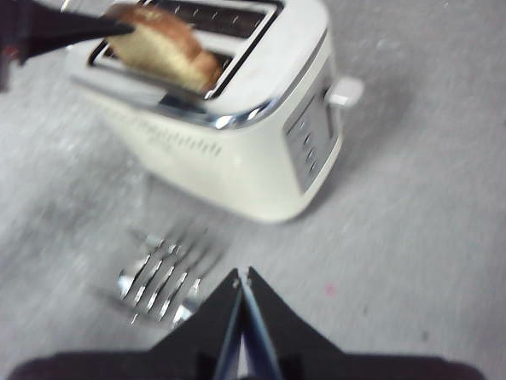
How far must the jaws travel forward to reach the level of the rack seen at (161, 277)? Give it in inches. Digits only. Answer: 10.9
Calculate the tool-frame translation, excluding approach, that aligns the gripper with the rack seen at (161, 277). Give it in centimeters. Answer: 9.4 to the left and 16.7 down
